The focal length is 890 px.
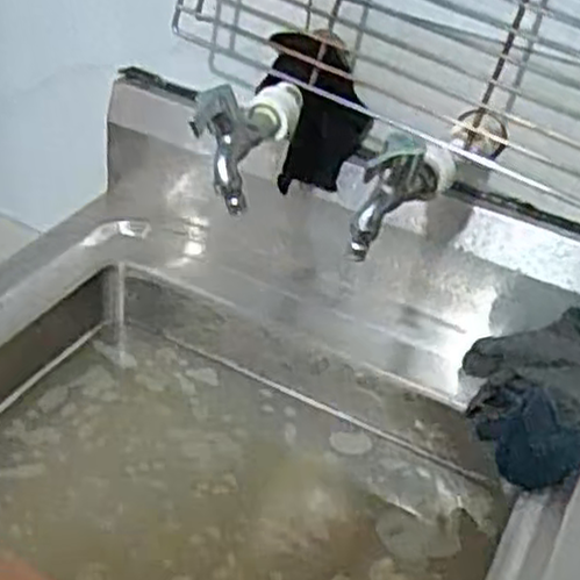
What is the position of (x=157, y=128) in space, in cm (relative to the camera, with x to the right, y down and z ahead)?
(-14.8, -18.1, 98.7)

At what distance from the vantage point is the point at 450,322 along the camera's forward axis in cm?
90.7

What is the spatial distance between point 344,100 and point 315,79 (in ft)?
0.107

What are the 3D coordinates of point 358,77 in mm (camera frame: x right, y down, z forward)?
(62, -192, 793)

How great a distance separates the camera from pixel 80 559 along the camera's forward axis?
742 mm

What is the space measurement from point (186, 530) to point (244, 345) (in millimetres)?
220

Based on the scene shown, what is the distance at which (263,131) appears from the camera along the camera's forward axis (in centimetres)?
74.5

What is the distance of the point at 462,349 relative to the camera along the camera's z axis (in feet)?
2.919

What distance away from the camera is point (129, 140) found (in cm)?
102.5

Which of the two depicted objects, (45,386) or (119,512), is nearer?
(119,512)

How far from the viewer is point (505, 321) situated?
88.0 centimetres

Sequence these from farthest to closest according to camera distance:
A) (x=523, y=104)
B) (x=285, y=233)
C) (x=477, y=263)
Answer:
(x=285, y=233), (x=477, y=263), (x=523, y=104)

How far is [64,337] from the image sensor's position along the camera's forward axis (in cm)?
96.8

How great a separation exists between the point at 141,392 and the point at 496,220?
15.64 inches

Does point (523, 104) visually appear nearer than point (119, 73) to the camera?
Yes

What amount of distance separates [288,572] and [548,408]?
26.1cm

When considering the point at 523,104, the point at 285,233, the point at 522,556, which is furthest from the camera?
the point at 285,233

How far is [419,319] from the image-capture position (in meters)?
0.919

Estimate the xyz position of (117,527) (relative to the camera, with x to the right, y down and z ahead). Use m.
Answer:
(-0.148, 0.204, 0.771)

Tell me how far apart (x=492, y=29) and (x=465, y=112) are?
0.071 meters

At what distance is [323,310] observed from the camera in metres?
0.906

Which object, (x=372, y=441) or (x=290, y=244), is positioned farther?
(x=290, y=244)

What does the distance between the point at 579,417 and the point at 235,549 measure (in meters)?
0.313
